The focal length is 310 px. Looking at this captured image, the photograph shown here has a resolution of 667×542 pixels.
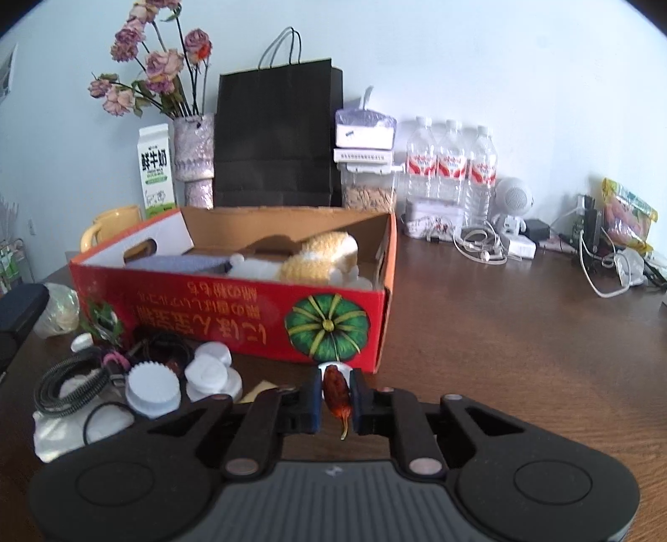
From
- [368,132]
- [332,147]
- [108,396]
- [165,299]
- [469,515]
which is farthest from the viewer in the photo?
[332,147]

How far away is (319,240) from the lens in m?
0.298

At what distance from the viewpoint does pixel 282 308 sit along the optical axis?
0.212 meters

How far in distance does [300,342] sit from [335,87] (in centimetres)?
49.5

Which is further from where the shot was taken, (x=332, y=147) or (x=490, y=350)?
(x=332, y=147)

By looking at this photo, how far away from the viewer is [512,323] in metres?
0.292

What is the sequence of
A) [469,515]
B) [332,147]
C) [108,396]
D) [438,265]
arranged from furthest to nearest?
1. [332,147]
2. [438,265]
3. [108,396]
4. [469,515]

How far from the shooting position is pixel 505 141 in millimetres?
552

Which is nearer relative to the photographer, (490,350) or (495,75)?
(490,350)

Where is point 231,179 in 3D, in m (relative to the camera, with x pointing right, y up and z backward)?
(-0.211, 0.194, -0.614)

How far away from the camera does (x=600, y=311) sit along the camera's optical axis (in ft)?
1.036

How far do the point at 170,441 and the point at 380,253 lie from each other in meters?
0.355

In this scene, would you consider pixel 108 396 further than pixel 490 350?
No

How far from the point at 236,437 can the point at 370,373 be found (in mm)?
175

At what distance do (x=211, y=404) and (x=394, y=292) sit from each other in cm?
29.5

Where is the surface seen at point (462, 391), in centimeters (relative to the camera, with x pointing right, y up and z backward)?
(9.6, -8.7, -20.5)

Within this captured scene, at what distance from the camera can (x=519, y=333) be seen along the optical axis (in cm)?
27.5

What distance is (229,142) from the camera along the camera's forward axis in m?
0.587

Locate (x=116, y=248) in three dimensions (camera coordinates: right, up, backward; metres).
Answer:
(-0.266, 0.034, -0.319)

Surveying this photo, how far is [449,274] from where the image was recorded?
40.1 cm

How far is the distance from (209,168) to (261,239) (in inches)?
11.79

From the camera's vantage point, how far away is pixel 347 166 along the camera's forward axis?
528 mm

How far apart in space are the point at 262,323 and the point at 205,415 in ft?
0.493
